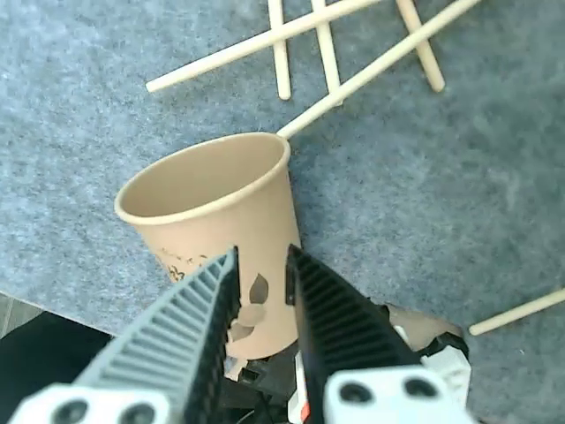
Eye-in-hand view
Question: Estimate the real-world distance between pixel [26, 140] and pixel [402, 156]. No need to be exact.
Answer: Around 18cm.

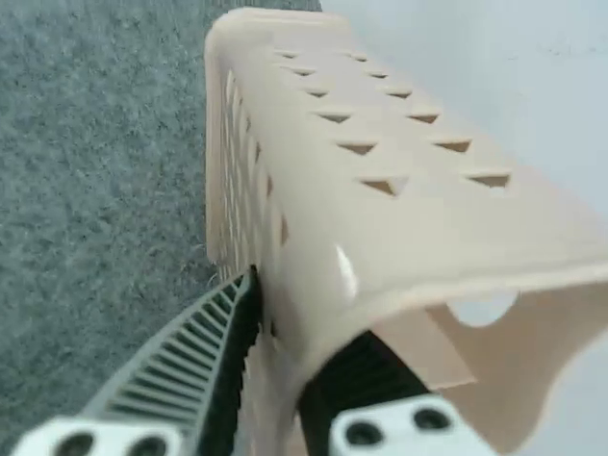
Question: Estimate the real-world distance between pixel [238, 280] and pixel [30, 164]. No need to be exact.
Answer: Around 15cm.

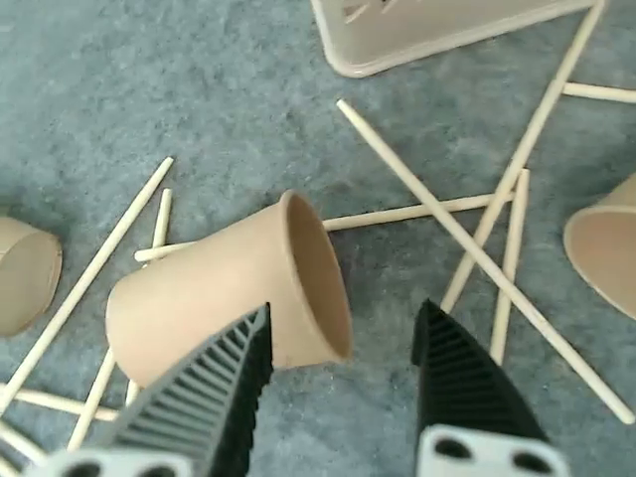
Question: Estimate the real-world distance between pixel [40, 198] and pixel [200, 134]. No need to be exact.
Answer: Around 9cm.

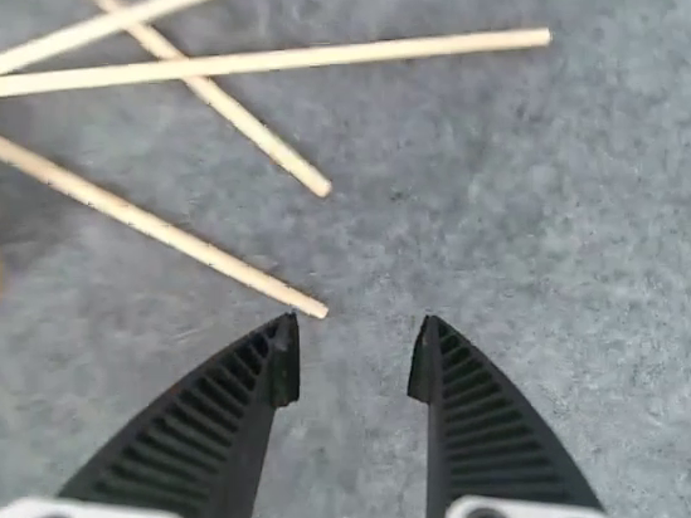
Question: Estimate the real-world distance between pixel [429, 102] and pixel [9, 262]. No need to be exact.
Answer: Around 15cm.

